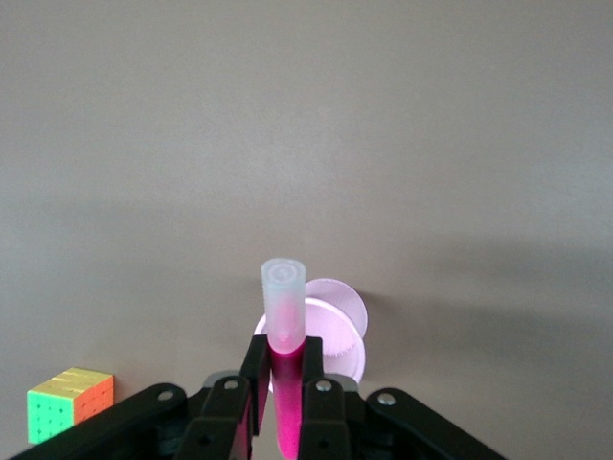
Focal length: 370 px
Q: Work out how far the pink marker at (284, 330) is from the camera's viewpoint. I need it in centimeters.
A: About 13.6 cm.
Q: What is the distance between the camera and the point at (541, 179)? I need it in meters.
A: About 0.333 m.
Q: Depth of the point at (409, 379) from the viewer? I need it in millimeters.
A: About 373 mm.
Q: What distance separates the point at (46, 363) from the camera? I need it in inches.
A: About 18.4 in.
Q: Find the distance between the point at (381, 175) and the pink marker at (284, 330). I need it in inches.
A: About 10.1 in.
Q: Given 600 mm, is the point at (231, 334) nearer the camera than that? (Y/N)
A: Y.
